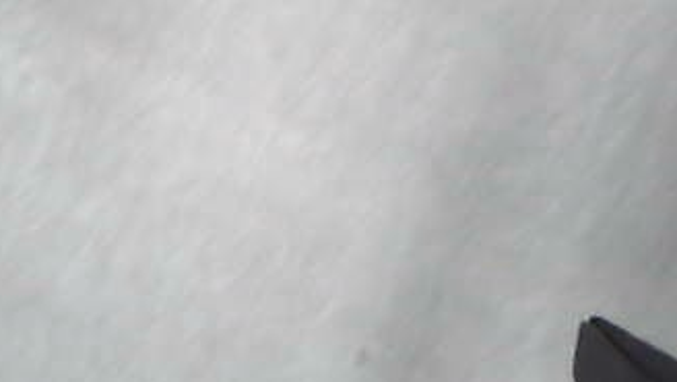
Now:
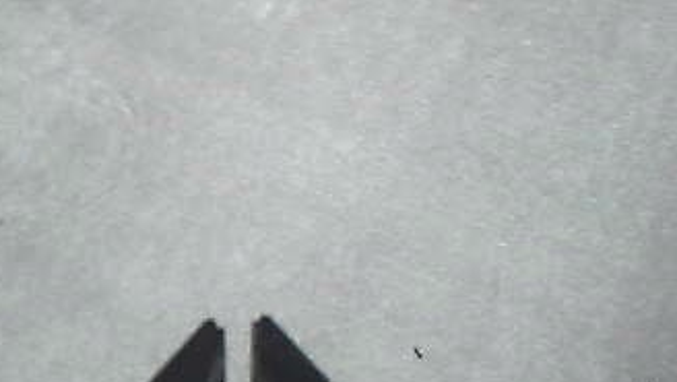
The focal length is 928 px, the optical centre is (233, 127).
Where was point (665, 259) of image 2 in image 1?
[600, 264]
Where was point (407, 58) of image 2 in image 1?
[355, 47]
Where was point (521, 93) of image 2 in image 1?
[468, 89]
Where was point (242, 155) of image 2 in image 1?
[185, 148]
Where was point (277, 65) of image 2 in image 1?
[221, 49]
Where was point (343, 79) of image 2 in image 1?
[289, 67]
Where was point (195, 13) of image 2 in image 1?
out of view
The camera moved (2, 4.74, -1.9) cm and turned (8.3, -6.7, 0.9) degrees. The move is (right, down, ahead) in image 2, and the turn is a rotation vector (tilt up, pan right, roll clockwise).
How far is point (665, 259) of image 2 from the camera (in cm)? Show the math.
In image 1: (600, 264)
Lens distortion: small
Without the rotation = (600, 264) rotated by (-8.3, 6.7, -0.9) degrees = (751, 410)
Shift in y = 410 - 259 = 151 px
Pixels from centre = 410 - 127 = 283 px
Depth = (focal length * move down - pixels from centre * move ahead) / shift = (928 * 4.74 - 283 * (-1.9)) / 151 = (4398.72 - (-537.7)) / 151 = 4936.42 / 151 = 32.7 cm
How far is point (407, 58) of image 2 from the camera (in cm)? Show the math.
In image 1: (355, 47)
Lens distortion: small
Without the rotation = (355, 47) rotated by (-8.3, 6.7, -0.9) degrees = (467, 179)
Shift in y = 179 - 58 = 121 px
Pixels from centre = 179 - 127 = 52 px
Depth = (focal length * move down - pixels from centre * move ahead) / shift = (928 * 4.74 - 52 * (-1.9)) / 121 = (4398.72 - (-98.8)) / 121 = 4497.52 / 121 = 37.2 cm
